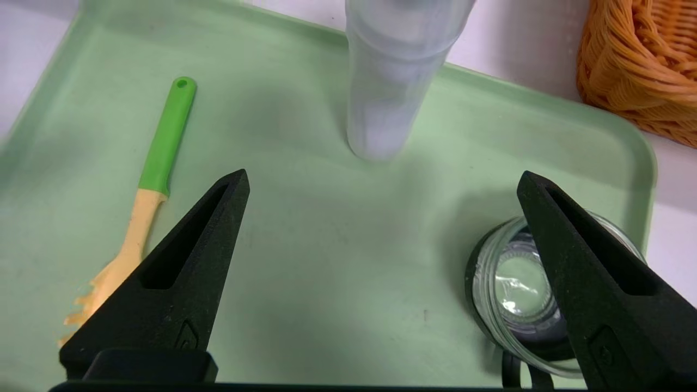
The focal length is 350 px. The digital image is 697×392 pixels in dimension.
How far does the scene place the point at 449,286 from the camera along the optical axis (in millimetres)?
208

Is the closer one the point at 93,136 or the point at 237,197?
the point at 237,197

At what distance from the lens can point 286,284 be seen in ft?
0.679

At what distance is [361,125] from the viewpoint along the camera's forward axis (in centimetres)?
17.9

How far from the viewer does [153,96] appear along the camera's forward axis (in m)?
0.231

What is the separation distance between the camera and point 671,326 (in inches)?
2.56

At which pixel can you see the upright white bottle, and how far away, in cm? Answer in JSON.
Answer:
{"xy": [389, 93], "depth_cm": 13.9}

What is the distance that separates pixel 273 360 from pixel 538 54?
26.3 centimetres

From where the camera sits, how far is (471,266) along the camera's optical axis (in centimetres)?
19.2

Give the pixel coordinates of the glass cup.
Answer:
(517, 288)

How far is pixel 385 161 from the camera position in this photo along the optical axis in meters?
0.220

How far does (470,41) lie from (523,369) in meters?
0.212

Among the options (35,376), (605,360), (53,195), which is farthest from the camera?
(53,195)

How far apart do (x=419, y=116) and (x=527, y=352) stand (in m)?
0.147

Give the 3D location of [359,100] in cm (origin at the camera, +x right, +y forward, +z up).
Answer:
(0.4, 15.7, 4.3)

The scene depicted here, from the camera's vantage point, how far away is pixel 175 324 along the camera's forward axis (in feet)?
0.227

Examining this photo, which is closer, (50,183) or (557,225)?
(557,225)

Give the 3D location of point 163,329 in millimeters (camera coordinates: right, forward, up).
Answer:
(-35, 65, -24)

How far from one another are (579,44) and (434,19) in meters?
0.209
